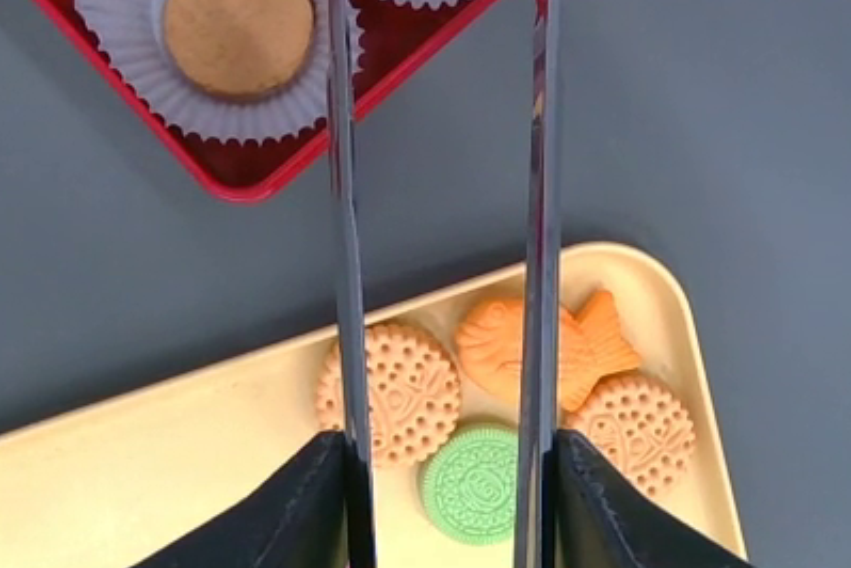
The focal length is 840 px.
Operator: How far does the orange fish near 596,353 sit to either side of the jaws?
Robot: right by 4.9 centimetres
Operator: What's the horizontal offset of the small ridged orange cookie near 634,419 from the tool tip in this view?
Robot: right by 6.4 centimetres
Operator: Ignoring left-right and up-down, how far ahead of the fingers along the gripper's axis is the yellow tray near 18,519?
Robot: 5.0 centimetres
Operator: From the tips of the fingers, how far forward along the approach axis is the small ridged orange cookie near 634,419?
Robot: 8.5 centimetres
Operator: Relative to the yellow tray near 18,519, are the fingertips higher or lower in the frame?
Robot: higher
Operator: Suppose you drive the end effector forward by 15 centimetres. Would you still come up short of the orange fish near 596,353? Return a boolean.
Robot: false
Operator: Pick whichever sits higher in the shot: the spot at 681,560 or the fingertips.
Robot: the fingertips
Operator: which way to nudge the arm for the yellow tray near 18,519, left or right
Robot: left
